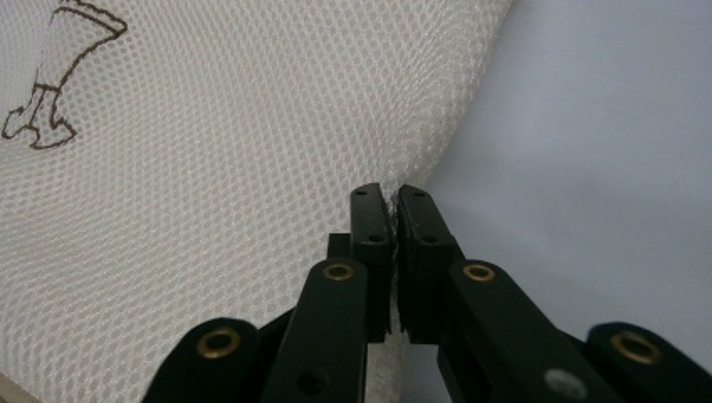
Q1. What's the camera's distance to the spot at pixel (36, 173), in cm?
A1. 14.9 cm.

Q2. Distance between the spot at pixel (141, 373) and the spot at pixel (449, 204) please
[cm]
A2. 10.2 cm.

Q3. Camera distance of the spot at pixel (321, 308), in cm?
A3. 6.0 cm.

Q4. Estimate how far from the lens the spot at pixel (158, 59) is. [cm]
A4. 16.4 cm.

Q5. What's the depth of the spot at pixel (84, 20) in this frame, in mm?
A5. 179 mm.

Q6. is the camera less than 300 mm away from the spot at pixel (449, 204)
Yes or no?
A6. Yes.

